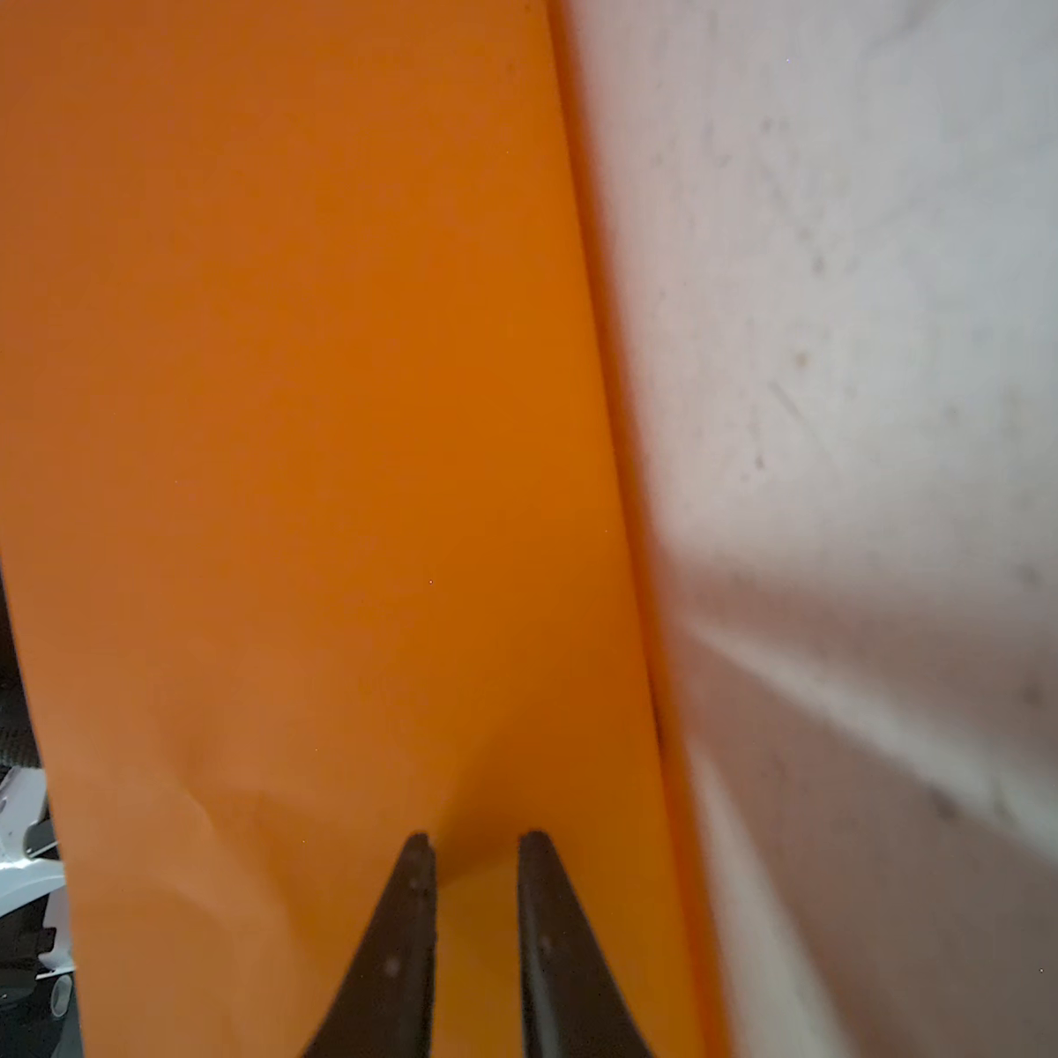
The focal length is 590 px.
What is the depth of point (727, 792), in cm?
9.0
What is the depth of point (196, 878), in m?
0.099
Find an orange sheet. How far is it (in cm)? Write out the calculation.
Location: (263, 214)
Opposite edges: (6, 577), (617, 484)
Size in the image = √((617 − 6)² + (577 − 484)²) = 618 px
True size ≈ 10.2 cm
Distance from the camera = focal length × true size / size in the image = 590 × 10.2 / 618 = 9.7 cm
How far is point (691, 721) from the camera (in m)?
0.098
